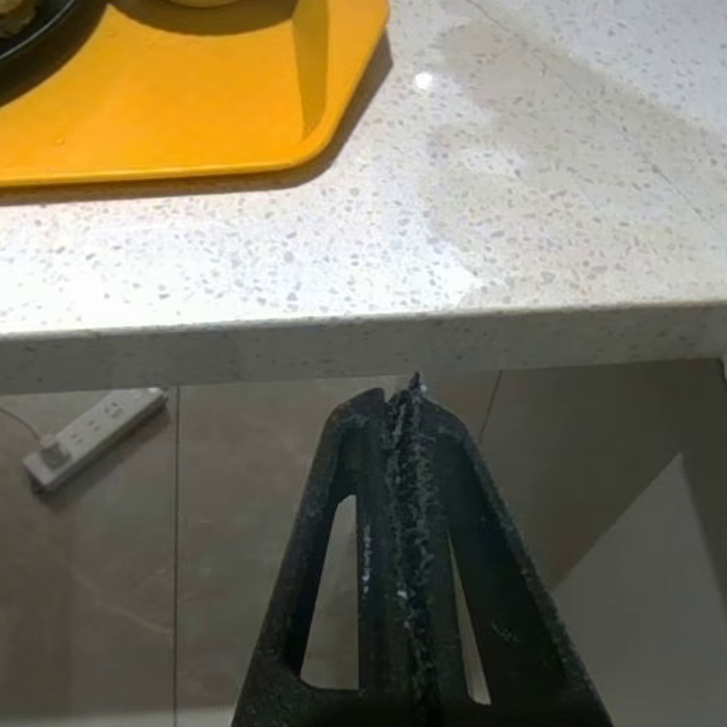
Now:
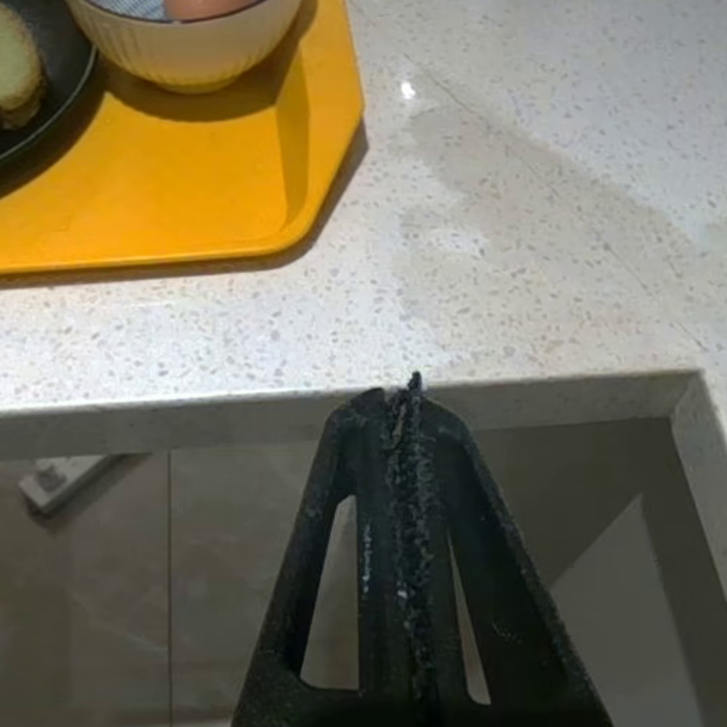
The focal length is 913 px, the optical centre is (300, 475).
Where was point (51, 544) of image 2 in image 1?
[55, 524]
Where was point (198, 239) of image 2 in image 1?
[205, 157]
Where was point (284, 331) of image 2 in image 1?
[299, 253]
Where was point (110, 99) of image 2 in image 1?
[113, 10]
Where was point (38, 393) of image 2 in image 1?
[26, 316]
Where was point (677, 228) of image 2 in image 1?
out of view
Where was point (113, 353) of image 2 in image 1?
[109, 275]
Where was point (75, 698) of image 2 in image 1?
[76, 680]
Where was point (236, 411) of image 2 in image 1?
[244, 339]
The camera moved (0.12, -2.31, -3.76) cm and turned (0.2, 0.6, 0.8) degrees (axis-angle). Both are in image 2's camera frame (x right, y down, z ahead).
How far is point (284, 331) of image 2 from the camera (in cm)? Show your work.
Match in image 1: (299, 253)
Lens distortion: small
Without the rotation = (299, 253) rotated by (-0.2, -0.6, -0.8) degrees = (286, 256)
Shift in y = 256 - 331 = -75 px
Pixels from centre = 256 - 475 = -219 px
Depth = (focal length * move down - pixels from centre * move ahead) / shift = (913 * (-2.31) - (-219) * (-3.76)) / (-75) = (-2109.03 - 823.44) / (-75) = -2932.47 / (-75) = 39.1 cm
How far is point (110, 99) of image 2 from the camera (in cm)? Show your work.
Match in image 1: (113, 10)
Lens distortion: small
Without the rotation = (113, 10) rotated by (-0.2, -0.6, -0.8) degrees = (97, 16)
Shift in y = 16 - 99 = -83 px
Pixels from centre = 16 - 475 = -459 px
Depth = (focal length * move down - pixels from centre * move ahead) / shift = (913 * (-2.31) - (-459) * (-3.76)) / (-83) = (-2109.03 - 1725.84) / (-83) = -3834.87 / (-83) = 46.2 cm
